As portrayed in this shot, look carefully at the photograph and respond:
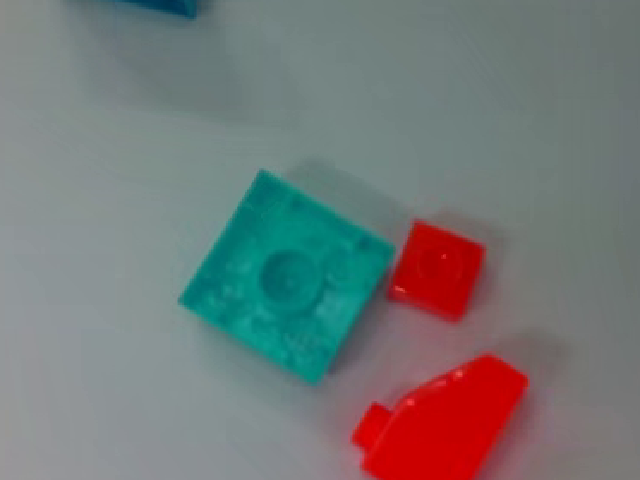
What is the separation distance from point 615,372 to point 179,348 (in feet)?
0.292

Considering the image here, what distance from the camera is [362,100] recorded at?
22.5 centimetres

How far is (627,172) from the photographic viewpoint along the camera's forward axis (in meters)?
0.220

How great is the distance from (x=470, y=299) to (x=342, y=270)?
2.9 centimetres

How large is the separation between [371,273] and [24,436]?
3.00 inches

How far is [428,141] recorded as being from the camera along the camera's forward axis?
223 mm

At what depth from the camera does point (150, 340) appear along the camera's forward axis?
21.5 centimetres

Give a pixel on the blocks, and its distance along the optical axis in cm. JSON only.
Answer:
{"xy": [292, 275], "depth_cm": 20.8}

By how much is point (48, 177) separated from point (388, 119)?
0.241 feet

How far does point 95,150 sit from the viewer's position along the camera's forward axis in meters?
0.224

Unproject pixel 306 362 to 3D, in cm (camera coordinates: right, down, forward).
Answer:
(-0.3, 2.4, 20.5)

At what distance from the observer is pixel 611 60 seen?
22.5 cm

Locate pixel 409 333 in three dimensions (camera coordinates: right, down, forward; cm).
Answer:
(1.8, 1.9, 21.5)

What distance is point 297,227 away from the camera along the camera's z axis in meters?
0.209

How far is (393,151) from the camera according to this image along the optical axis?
8.76 inches
